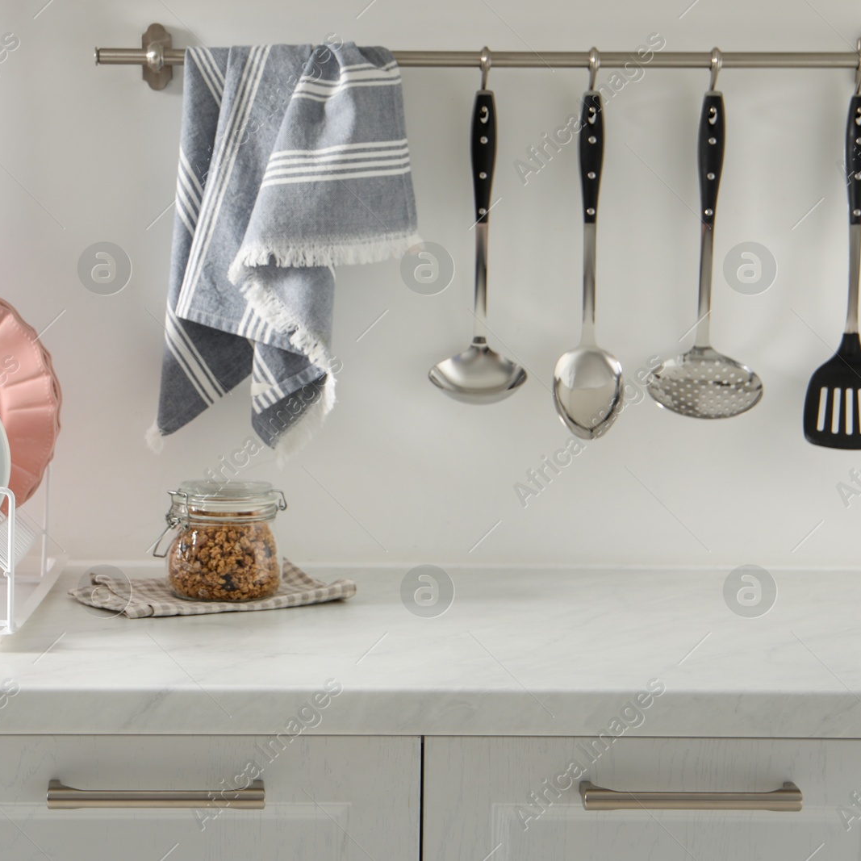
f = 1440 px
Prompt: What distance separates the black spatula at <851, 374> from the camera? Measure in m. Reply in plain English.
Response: It's 1.33 metres away.

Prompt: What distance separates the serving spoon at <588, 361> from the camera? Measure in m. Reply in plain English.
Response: Depth: 1.33 metres.

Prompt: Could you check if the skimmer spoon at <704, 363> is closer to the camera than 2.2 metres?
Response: yes

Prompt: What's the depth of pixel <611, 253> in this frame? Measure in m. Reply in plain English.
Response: That's 1.35 metres.

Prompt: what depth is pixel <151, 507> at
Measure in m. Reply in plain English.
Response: That's 1.37 metres.

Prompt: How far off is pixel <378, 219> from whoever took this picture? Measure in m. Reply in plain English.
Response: Close to 1.24 metres.

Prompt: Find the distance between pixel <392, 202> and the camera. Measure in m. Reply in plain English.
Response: About 1.25 metres.

